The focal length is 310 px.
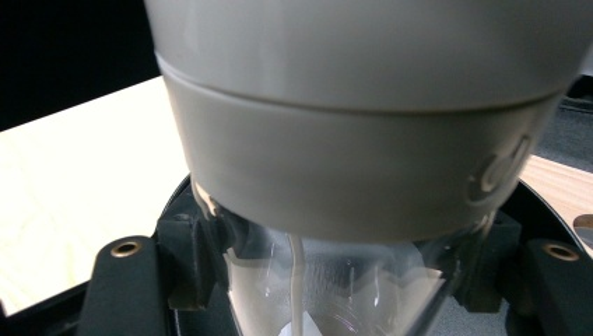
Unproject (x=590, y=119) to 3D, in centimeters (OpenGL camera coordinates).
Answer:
(153.6, 25.0, -157.6)

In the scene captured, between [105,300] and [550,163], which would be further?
[550,163]

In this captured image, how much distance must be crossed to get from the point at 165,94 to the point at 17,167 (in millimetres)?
183

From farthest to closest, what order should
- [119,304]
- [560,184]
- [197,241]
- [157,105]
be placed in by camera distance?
[157,105] > [560,184] > [197,241] > [119,304]

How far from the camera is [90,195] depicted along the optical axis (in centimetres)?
26.8

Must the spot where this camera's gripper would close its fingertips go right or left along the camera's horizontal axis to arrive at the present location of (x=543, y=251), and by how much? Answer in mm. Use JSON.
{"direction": "right", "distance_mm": 44}

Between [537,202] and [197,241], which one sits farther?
[537,202]

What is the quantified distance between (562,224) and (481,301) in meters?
0.162

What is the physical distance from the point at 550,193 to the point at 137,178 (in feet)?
1.229

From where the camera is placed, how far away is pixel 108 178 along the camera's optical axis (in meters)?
0.285

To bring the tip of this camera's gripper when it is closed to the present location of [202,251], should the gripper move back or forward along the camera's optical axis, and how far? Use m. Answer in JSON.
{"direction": "back", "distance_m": 0.038}

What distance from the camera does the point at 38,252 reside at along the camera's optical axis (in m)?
0.222

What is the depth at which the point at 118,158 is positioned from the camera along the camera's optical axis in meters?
0.309

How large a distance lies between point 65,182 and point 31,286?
0.110 metres

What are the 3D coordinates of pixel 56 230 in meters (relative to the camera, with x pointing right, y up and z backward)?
(-0.189, -0.049, -0.238)

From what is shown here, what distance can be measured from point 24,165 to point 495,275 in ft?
1.298

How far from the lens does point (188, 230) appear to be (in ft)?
0.232

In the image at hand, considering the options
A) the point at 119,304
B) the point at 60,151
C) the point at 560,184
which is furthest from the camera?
the point at 60,151

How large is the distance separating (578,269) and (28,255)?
0.989ft

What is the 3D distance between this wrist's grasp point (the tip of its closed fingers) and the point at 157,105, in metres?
0.351

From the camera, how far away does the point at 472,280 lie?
0.247 feet

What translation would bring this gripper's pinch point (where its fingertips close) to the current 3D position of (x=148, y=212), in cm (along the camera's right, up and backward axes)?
(-13.2, -3.1, -14.1)

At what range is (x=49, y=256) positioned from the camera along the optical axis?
0.720 ft

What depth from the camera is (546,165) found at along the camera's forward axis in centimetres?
29.5

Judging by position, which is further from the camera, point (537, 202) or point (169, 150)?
point (169, 150)

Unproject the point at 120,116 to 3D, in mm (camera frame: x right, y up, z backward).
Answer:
(-216, 63, -373)

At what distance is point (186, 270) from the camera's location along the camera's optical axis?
0.073m
